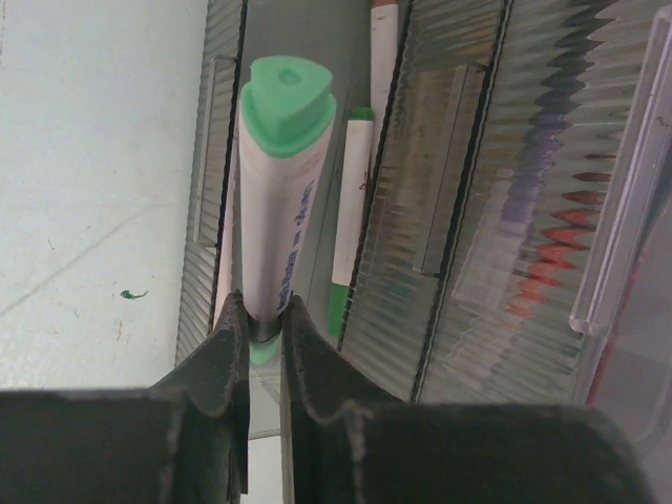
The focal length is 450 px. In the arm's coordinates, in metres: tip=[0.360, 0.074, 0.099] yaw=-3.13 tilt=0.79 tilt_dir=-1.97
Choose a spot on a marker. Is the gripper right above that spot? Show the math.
Marker: pixel (359, 126)
Spot straight below the gripper: (203, 256)
Error right in the picture ≈ 0.077 m
Error up in the picture ≈ 0.064 m
Picture right, in the arm's axes = (cos(yaw), sin(yaw)) = (cos(-3.13), sin(-3.13)) = (-1.000, -0.012)
Picture up, in the arm's axes = (-sin(yaw), cos(yaw)) = (0.012, -1.000)
Move = error right × picture right + error up × picture up = 0.077 × (-1.000, -0.012) + 0.064 × (0.012, -1.000) = (-0.076, -0.065) m
New position = tip + move = (0.360, 0.074) + (-0.076, -0.065) = (0.284, 0.009) m
Length of the move = √((-0.076)² + (-0.065)²) = 0.100 m
Lined up (within 0.02 m)? 0.100 ≥ 0.02, so no
